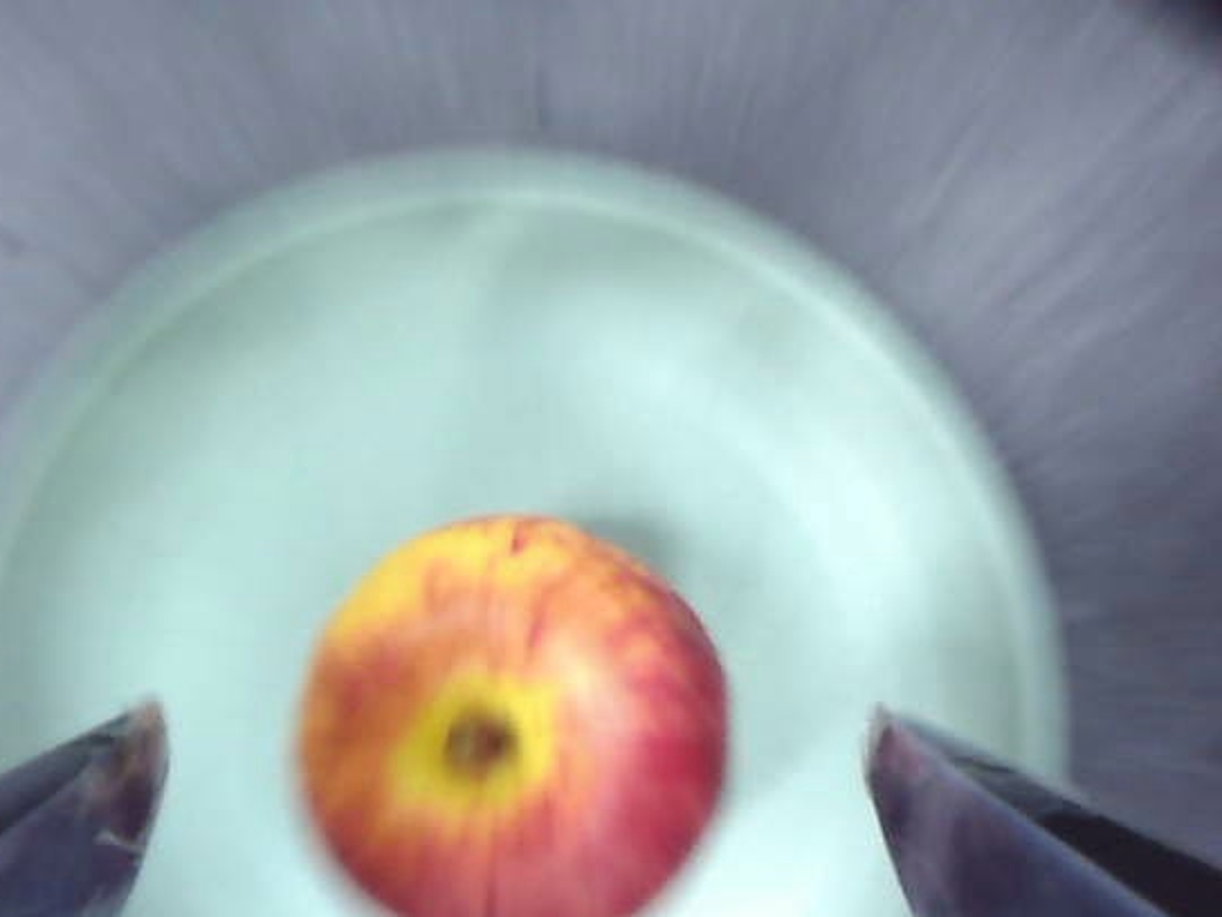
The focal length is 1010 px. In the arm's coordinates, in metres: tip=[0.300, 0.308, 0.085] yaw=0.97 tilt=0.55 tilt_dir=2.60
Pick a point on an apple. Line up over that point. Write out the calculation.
Apple: at (511, 731)
Going straight down, the gripper lands at: (522, 731)
Offset right in the picture ~ -0.002 m
Offset up in the picture ~ 0.000 m
Picture right, in the arm's axes = (cos(yaw), sin(yaw)) = (cos(0.97), sin(0.97)) = (0.565, 0.825)
Picture up, in the arm's axes = (-sin(yaw), cos(yaw)) = (-0.825, 0.565)
Move = offset right * picture right + offset up * picture up = -0.002 * (0.565, 0.825) + 0.000 * (-0.825, 0.565) = (-0.001, -0.002) m
Target = tip + move = (0.300, 0.308) + (-0.001, -0.002) = (0.299, 0.306) m
Length of the move = sqrt((-0.001)**2 + (-0.002)**2) = 0.002 m
Lined up before the move (within 0.02 m)? 0.002 < 0.02, so yes
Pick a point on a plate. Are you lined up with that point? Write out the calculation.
Plate: at (843, 470)
Going straight down, the gripper lands at: (522, 731)
Offset right in the picture ~ 0.059 m
Offset up in the picture ~ 0.049 m
Picture right, in the arm's axes = (cos(yaw), sin(yaw)) = (cos(0.97), sin(0.97)) = (0.565, 0.825)
Picture up, in the arm's axes = (-sin(yaw), cos(yaw)) = (-0.825, 0.565)
Move = offset right * picture right + offset up * picture up = 0.059 * (0.565, 0.825) + 0.049 * (-0.825, 0.565) = (-0.007, 0.076) m
Target = tip + move = (0.300, 0.308) + (-0.007, 0.076) = (0.293, 0.384) m
Length of the move = sqrt((-0.007)**2 + 0.076**2) = 0.076 m
Lined up (within 0.02 m)? 0.076 >= 0.02, so no
